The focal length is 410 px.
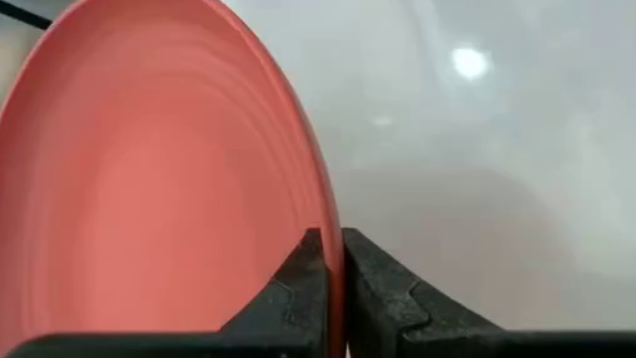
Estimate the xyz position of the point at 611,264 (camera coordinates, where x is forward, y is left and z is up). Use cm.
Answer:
(16.1, -11.4, -3.3)

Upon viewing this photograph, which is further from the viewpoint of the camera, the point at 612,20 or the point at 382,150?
the point at 382,150

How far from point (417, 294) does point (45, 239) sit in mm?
194

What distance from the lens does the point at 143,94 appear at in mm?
162

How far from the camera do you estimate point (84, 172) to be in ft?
0.60

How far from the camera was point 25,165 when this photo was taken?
0.19 metres

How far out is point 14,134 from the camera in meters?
0.19

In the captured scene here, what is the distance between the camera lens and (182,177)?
153 mm

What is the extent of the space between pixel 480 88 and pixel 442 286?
0.10m

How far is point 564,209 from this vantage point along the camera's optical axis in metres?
0.17

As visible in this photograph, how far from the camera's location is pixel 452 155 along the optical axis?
21.1cm

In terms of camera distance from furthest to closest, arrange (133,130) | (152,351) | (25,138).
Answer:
(25,138), (133,130), (152,351)

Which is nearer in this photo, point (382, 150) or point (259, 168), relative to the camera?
point (259, 168)

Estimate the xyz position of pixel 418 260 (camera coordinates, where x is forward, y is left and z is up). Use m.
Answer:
(0.213, -0.052, -0.043)

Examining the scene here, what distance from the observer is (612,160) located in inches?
6.54

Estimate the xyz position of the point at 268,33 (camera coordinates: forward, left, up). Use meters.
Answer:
(0.326, 0.040, 0.118)

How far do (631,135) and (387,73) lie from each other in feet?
0.41

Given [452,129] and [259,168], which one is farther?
[452,129]

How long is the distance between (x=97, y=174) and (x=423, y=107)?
0.559 ft

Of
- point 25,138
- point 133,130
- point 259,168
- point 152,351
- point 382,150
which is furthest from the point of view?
point 382,150

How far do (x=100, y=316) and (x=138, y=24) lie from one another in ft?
0.40

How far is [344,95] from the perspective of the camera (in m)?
0.27

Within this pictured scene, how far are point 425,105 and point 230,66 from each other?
0.422ft
